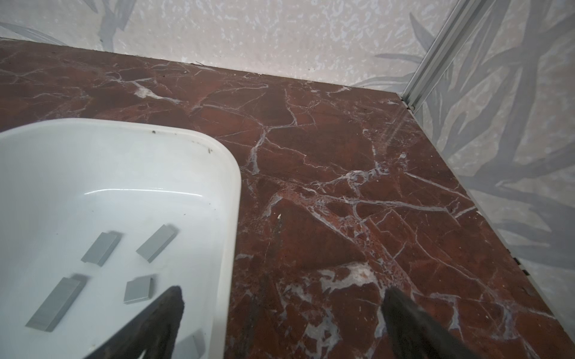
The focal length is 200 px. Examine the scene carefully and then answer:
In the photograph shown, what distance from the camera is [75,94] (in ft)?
0.864

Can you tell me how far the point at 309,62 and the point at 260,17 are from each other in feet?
0.374

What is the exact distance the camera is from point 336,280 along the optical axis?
0.557 feet

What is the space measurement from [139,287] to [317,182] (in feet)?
0.594

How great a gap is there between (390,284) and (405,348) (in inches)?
4.28

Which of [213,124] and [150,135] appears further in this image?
[213,124]

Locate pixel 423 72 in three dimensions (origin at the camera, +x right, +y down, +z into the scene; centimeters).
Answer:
(28.4, -20.0, 40.1)

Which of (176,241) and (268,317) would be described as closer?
(268,317)

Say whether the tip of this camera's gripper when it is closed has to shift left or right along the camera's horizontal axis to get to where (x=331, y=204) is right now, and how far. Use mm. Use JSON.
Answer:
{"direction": "right", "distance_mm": 55}

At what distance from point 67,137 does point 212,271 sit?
0.141 meters

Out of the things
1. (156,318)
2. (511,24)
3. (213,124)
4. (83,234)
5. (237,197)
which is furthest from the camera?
(511,24)

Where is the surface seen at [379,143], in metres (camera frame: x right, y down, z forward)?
(0.147, -0.051, 0.297)

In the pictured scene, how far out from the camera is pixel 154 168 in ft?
0.597

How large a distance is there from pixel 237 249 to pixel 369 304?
115mm

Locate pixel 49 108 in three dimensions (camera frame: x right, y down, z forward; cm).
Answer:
(-27.4, -8.1, 24.1)

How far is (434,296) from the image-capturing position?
175 millimetres

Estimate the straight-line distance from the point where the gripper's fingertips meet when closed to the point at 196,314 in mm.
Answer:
79

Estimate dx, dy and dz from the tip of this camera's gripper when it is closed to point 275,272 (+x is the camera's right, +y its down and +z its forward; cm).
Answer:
(-0.3, 1.9, 7.1)

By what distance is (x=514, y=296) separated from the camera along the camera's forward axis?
186mm

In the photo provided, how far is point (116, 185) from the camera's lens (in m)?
0.183

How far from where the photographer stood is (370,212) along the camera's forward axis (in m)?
0.218

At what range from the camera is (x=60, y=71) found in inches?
11.32

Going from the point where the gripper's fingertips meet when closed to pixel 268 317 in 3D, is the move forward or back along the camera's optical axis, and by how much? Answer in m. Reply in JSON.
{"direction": "forward", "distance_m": 0.051}

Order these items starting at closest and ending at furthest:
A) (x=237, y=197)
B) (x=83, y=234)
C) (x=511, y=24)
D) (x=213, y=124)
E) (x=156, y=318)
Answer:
(x=156, y=318)
(x=237, y=197)
(x=83, y=234)
(x=213, y=124)
(x=511, y=24)

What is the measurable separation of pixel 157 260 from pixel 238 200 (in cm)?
8.8

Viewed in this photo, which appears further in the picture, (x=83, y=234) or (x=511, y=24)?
(x=511, y=24)

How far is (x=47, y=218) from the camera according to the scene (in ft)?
0.508
